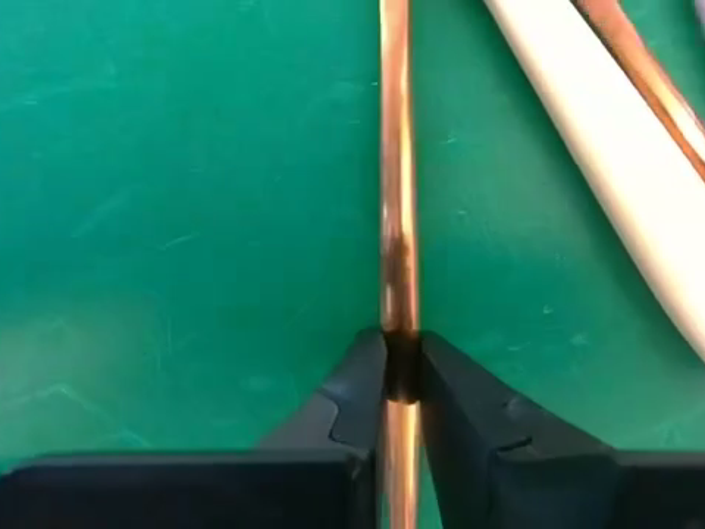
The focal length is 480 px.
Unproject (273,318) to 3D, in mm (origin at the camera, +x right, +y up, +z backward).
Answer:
(-17, -12, -104)

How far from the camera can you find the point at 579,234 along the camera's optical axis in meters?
0.102

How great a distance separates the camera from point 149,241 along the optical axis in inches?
3.99

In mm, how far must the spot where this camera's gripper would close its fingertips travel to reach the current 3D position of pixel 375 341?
14

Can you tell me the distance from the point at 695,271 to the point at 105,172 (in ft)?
0.407

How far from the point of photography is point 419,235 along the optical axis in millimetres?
103

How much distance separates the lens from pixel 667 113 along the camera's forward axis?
0.096 meters

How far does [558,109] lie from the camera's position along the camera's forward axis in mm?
95

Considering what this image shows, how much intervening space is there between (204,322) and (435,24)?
7.9cm

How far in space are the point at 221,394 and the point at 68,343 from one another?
1.41 inches

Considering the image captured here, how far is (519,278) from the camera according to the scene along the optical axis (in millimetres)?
105

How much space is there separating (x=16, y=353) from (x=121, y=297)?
29 mm

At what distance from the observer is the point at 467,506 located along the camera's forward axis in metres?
0.068

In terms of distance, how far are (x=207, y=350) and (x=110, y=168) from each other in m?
0.043

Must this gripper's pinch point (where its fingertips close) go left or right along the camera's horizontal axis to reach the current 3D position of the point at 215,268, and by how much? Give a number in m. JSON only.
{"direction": "left", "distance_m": 0.041}

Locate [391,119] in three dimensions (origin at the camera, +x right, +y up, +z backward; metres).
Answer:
(0.008, 0.029, -0.096)

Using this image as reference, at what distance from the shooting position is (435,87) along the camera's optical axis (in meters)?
0.098

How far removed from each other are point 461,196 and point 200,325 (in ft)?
0.208

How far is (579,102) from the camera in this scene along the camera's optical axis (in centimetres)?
9.4

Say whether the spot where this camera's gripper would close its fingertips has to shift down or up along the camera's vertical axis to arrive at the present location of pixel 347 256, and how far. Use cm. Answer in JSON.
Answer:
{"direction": "up", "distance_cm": 2.2}

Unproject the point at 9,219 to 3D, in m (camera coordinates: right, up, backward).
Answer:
(-0.073, 0.010, -0.101)

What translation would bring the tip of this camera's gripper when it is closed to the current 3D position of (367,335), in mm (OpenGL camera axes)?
(-8, 5, 8)
